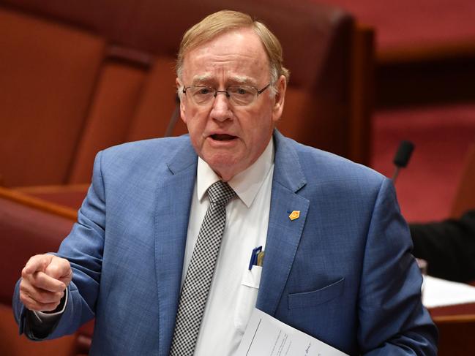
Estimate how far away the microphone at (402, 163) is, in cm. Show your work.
Edges: (409, 140), (392, 181)
Real size across the view ≈ 7.1 cm
Apparent size = sqrt((409 - 392)^2 + (181 - 140)^2) = 44 px
Focal length ≈ 5910 px
Depth = focal length * real size / apparent size = 5910 * 7.1 / 44 = 953.7 cm
